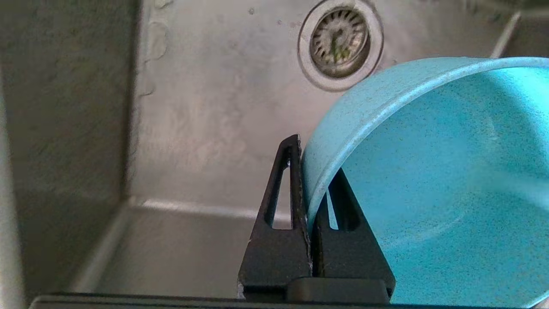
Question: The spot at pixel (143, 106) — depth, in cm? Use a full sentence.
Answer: The distance between the lens and the spot at pixel (143, 106) is 33.1 cm.

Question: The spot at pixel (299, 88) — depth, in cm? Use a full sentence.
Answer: The distance between the lens and the spot at pixel (299, 88) is 35.0 cm.

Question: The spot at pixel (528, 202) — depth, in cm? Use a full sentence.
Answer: The distance between the lens and the spot at pixel (528, 202) is 13.1 cm.

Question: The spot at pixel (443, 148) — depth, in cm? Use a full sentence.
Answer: The distance between the lens and the spot at pixel (443, 148) is 14.9 cm.

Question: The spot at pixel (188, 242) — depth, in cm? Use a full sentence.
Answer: The distance between the lens and the spot at pixel (188, 242) is 33.2 cm.

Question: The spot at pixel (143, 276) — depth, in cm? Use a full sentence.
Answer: The distance between the lens and the spot at pixel (143, 276) is 28.1 cm.

